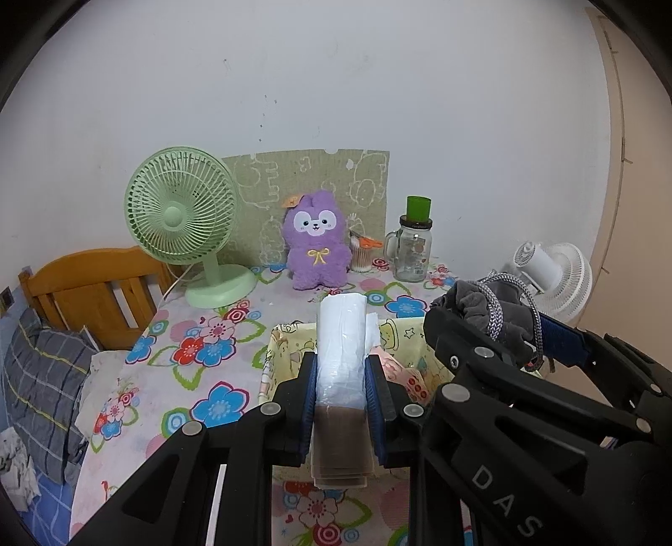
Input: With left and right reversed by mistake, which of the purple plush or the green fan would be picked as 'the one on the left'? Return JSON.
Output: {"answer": "the purple plush"}
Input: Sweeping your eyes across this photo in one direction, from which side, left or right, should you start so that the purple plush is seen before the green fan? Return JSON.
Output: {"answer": "right"}
